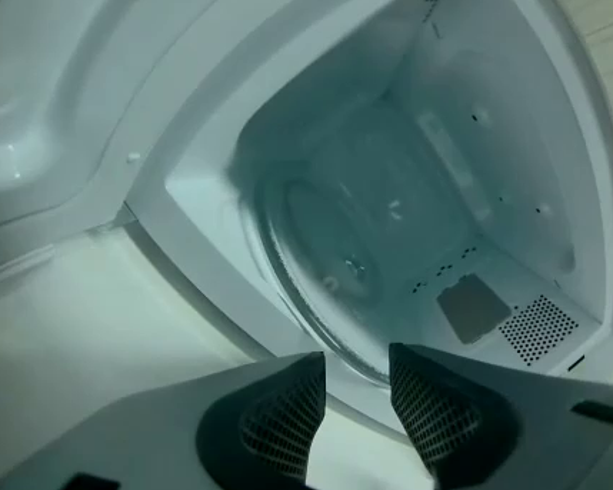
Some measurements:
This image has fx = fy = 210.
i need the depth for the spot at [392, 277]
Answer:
14 inches
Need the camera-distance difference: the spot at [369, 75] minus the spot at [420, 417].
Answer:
4 inches
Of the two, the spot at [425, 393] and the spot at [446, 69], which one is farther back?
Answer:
the spot at [446, 69]
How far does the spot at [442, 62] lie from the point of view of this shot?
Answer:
5 inches
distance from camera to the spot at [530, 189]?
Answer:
5 inches
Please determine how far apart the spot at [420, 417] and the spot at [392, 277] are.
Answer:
12 inches
